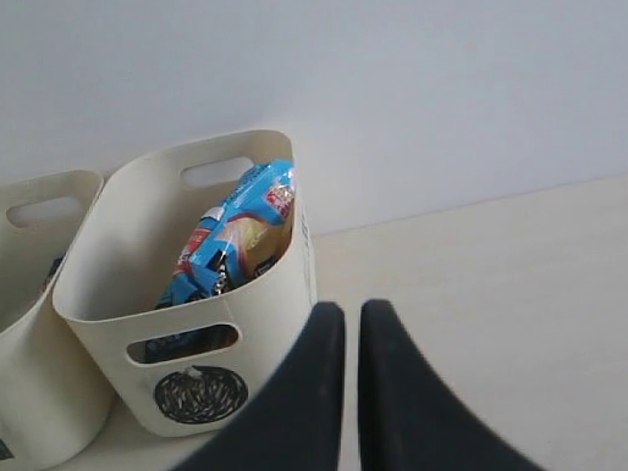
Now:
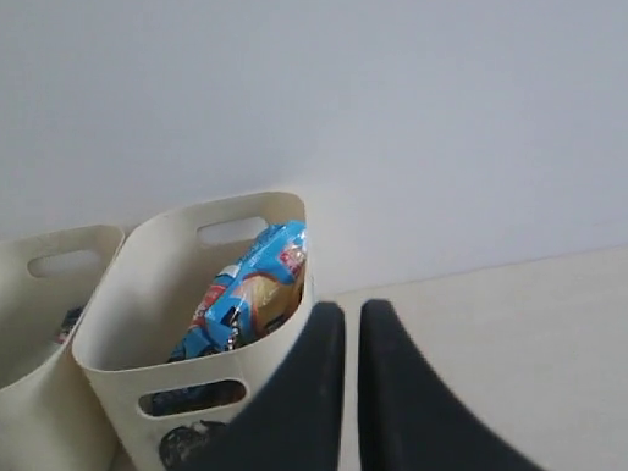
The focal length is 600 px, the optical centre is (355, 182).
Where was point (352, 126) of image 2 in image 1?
[338, 55]
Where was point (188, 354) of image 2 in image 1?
[176, 300]
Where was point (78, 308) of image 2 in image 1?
[61, 257]
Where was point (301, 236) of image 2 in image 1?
[288, 174]
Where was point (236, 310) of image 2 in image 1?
[222, 253]
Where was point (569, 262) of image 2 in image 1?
[567, 190]
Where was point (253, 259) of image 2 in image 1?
[238, 200]
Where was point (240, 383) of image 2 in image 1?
[231, 327]
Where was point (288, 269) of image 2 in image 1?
[276, 209]
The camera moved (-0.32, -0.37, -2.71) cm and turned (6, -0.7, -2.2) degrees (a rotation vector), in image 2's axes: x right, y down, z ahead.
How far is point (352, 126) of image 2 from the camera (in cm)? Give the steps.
In image 1: (338, 55)
Lens distortion: small
Corrected for the turn = (338, 55) rotated by (-6, 0.7, 2.2) degrees = (349, 119)
Parallax in y = 119 - 126 = -7 px, too small to triangulate
Estimated depth: about 60.7 cm
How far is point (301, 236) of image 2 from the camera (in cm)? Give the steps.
In image 1: (288, 174)
Lens distortion: small
Corrected for the turn = (288, 174) rotated by (-6, 0.7, 2.2) degrees = (294, 235)
Parallax in x = 294 - 301 = -7 px, too small to triangulate
Estimated depth: about 50.4 cm
